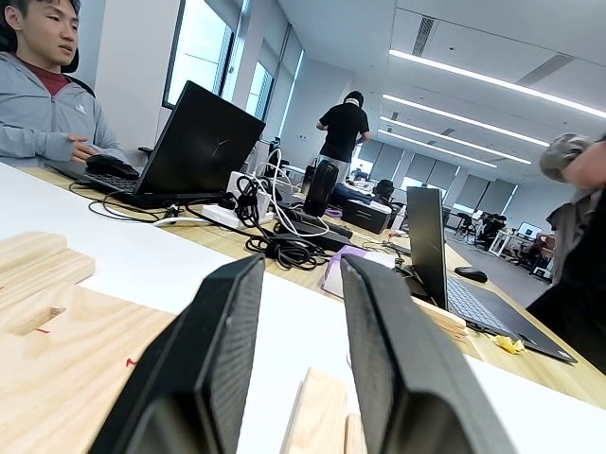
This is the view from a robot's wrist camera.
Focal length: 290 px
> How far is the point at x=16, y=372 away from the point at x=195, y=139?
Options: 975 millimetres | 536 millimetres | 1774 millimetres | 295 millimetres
536 millimetres
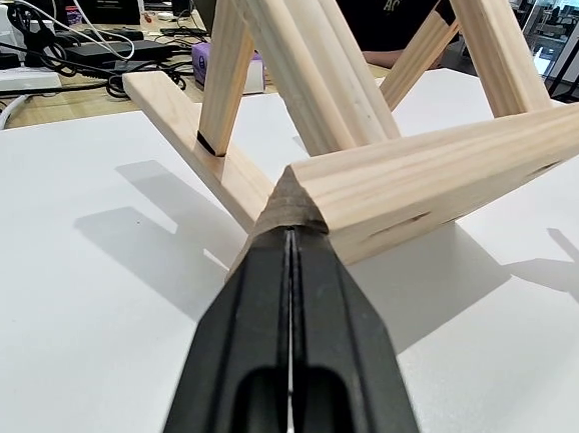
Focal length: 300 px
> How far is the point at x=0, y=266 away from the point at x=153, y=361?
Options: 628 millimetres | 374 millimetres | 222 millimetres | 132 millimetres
132 millimetres
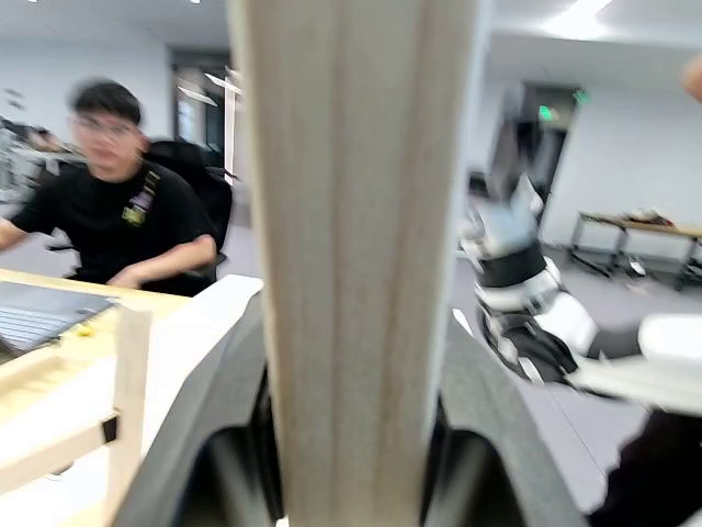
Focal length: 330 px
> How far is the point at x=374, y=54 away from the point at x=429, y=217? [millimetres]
20 millimetres
